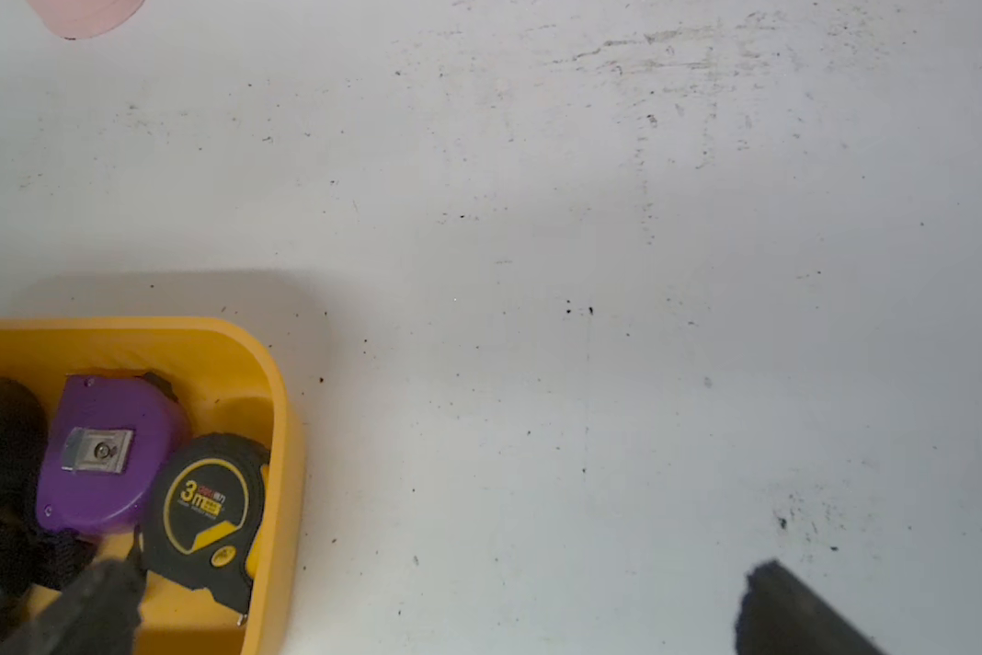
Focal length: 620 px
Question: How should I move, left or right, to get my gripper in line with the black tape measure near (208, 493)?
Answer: left

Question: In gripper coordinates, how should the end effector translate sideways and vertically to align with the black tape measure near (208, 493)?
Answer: 99 millimeters to the left, 129 millimeters down

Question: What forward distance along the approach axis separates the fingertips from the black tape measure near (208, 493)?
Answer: 138 millimeters

